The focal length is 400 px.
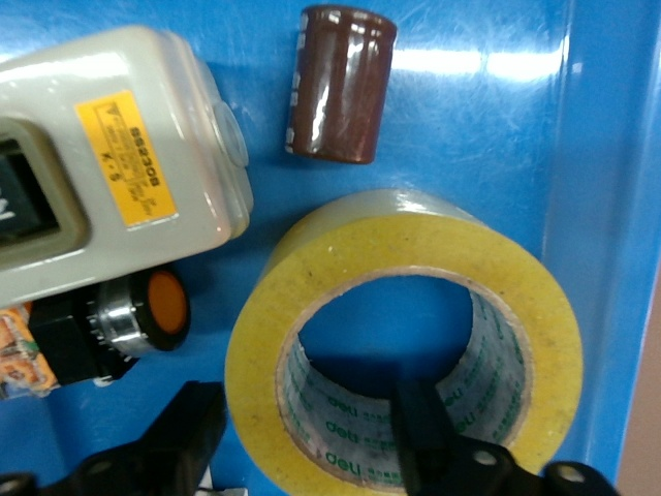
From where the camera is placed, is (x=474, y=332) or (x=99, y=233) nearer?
(x=99, y=233)

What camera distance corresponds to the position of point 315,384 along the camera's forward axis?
164mm

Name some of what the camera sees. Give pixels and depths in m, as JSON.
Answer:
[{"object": "tape", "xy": [413, 309], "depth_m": 0.168}]

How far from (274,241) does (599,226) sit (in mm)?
118

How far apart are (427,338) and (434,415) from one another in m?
0.054

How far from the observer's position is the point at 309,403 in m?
0.150

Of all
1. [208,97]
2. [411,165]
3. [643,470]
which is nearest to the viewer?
[208,97]

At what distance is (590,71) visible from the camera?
133mm

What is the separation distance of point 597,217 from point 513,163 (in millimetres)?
34

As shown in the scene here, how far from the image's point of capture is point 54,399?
176 millimetres

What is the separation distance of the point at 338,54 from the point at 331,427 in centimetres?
12.7

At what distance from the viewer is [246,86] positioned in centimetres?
14.0

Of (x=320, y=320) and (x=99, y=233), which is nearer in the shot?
(x=99, y=233)

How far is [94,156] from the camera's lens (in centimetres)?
9.7

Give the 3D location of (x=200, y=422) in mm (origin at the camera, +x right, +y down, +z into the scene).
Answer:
(-38, 49, 115)

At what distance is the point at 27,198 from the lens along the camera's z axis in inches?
3.81

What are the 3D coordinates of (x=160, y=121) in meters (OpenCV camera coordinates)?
(-0.042, -0.032, 0.096)

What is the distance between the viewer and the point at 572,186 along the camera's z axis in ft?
0.475
